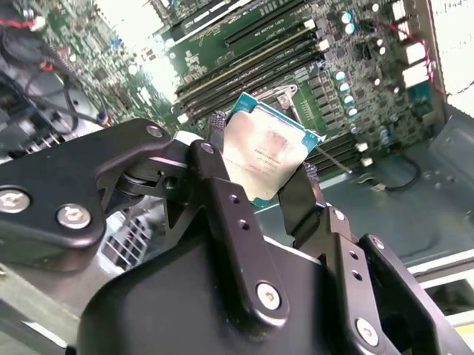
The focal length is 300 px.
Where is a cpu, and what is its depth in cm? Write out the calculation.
Pixel: (268, 154)
Edge pixels: (228, 120), (292, 174)
Size in pixels = sqrt((292 - 228)^2 + (174 - 120)^2) = 84 px
Real size ≈ 4.3 cm
Depth = focal length * real size / size in pixels = 300 * 4.3 / 84 = 15.4 cm
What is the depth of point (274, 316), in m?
0.058
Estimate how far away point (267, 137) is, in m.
0.140
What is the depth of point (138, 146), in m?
0.093
